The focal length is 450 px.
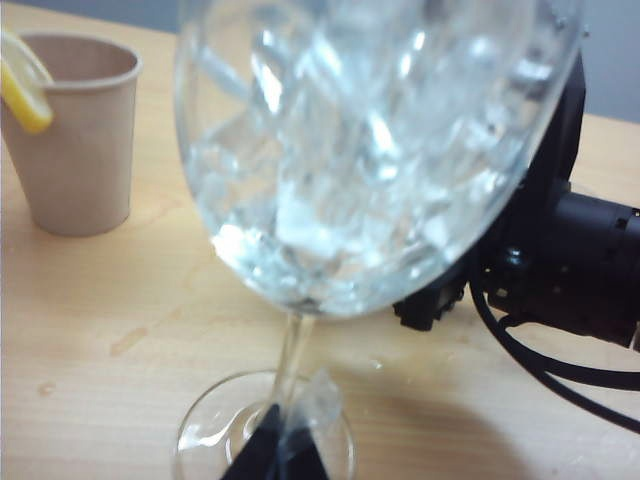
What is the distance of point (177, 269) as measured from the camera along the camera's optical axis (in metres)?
0.260

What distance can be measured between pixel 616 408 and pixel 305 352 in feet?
0.568

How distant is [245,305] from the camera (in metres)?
0.250

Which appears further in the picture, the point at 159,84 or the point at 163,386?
the point at 159,84

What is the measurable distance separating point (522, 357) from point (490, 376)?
43mm

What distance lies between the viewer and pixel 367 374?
23.1 cm

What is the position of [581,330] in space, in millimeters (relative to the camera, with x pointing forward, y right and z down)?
(184, 102, 36)

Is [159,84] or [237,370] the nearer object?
[237,370]

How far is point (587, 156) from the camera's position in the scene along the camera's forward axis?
1.857 feet

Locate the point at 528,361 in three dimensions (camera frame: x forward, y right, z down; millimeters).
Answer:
(210, 92, 55)

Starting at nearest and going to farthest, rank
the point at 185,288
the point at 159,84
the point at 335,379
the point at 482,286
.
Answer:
the point at 482,286, the point at 335,379, the point at 185,288, the point at 159,84

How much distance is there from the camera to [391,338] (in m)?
0.254

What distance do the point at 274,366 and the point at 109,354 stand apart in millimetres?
76

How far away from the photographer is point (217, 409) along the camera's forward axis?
19.8 cm

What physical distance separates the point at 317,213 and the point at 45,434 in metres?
0.163

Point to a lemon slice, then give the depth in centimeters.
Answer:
(22, 90), 18.4 centimeters

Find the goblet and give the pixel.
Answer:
[360, 150]

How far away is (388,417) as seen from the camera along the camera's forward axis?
8.43 inches

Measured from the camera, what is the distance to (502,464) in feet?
0.681
